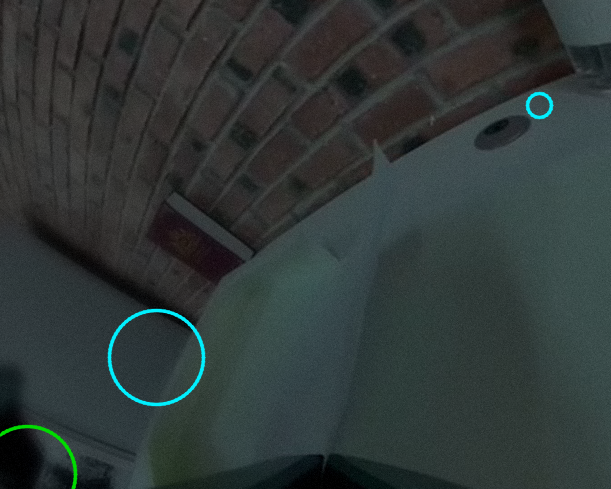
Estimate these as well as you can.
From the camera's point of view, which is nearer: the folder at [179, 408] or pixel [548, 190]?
pixel [548, 190]
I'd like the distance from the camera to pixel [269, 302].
about 38.4 cm
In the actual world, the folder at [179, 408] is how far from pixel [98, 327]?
about 65.8 cm
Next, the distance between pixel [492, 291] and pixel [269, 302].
about 30.0 cm
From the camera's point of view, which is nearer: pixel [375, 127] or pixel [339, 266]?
pixel [339, 266]
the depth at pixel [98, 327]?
about 76.3 cm
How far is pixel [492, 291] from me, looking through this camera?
about 13.9 cm
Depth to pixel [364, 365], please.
about 17.5 cm
